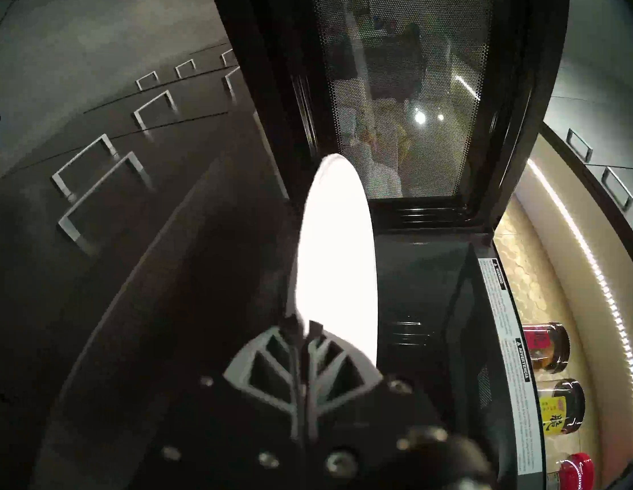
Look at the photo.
[request] Depth reading at pixel (370, 192)?
[reply] approximately 39.7 cm
[request] Depth reading at pixel (143, 40)?
[reply] approximately 105.0 cm
[request] Depth reading at pixel (469, 71)?
[reply] approximately 23.9 cm
[request] Depth reading at the door at (399, 92)?
[reply] approximately 27.1 cm
[request] Depth reading at pixel (162, 53)?
[reply] approximately 117.2 cm
[request] Depth reading at pixel (234, 442)?
[reply] approximately 5.5 cm
[request] Depth reading at pixel (298, 427)?
[reply] approximately 6.0 cm
